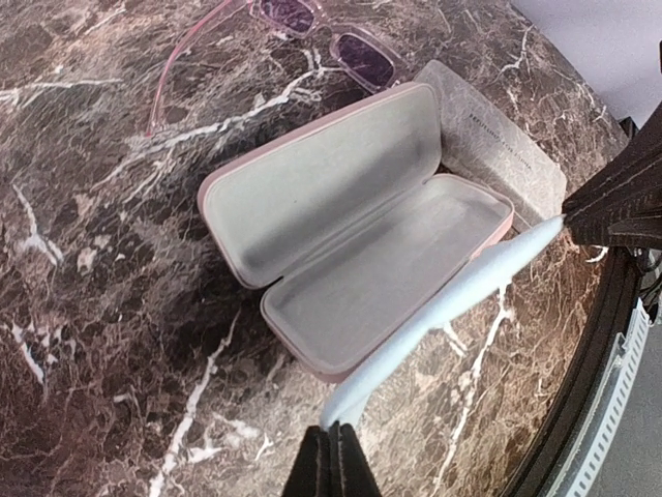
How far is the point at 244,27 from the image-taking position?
0.816 feet

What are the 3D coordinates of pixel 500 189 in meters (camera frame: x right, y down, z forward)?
(0.134, -0.045, 0.243)

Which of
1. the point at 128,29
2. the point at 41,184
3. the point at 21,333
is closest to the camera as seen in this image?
the point at 21,333

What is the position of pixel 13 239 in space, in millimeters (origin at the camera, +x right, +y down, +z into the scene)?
(-195, -6, 166)

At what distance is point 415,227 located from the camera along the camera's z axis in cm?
22.1

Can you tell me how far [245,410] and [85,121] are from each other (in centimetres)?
21.6

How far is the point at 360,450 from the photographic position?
0.075 metres

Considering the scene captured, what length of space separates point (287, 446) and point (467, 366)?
133 millimetres

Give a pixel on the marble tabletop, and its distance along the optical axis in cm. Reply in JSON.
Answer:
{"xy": [94, 260], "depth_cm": 18.0}

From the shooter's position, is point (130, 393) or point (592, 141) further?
point (592, 141)

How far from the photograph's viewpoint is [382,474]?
193mm

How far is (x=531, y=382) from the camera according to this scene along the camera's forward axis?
237 millimetres

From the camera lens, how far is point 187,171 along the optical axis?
0.208m

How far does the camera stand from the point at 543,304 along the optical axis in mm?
259

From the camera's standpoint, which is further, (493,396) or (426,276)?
(493,396)

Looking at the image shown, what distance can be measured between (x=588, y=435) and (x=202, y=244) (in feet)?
1.218

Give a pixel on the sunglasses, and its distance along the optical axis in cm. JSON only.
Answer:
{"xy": [365, 57], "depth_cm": 27.2}

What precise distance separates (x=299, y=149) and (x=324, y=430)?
134 millimetres

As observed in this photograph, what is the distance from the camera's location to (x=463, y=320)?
234 mm
